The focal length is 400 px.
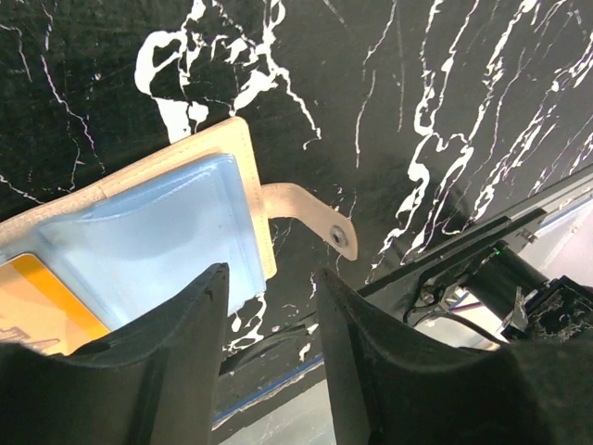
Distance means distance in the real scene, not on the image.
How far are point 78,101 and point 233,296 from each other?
0.123 m

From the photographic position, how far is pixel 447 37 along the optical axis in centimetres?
19.4

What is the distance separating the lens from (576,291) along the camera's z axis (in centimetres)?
37.1

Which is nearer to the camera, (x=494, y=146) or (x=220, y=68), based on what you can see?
(x=220, y=68)

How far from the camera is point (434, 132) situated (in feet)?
0.786

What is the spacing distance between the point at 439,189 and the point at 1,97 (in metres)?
0.263

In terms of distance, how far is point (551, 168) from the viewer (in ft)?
1.321

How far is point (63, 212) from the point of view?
0.133m

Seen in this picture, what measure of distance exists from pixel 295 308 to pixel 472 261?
0.226 m

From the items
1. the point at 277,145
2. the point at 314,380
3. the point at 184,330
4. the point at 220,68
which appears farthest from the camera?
the point at 314,380

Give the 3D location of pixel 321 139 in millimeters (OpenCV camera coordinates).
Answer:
(11, -39, 188)

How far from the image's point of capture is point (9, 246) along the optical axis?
0.126 metres

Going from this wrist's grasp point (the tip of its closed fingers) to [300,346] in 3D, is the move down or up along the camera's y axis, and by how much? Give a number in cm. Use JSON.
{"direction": "down", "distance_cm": 8.5}

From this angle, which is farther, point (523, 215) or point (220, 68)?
point (523, 215)

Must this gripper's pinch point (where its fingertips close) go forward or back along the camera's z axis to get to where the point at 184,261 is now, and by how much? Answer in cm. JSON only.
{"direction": "forward", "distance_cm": 2.6}

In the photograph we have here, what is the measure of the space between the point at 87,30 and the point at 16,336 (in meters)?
0.117

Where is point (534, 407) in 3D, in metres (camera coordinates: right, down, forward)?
(0.019, 0.014, 0.032)

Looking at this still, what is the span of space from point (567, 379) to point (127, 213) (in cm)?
13.9

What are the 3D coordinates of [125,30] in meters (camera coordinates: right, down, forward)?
(-0.049, -0.055, 0.113)

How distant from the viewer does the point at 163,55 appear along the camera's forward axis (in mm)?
123

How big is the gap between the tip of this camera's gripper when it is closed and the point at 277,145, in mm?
59

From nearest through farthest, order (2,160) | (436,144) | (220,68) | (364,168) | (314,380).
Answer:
(2,160), (220,68), (364,168), (436,144), (314,380)

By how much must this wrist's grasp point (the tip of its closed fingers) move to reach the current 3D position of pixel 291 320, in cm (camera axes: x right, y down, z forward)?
(0.6, 5.2, 14.4)

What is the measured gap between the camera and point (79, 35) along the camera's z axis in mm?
107

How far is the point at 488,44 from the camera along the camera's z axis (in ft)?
0.710

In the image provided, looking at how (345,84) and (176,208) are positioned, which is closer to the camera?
(176,208)

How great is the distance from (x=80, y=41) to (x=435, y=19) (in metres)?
0.148
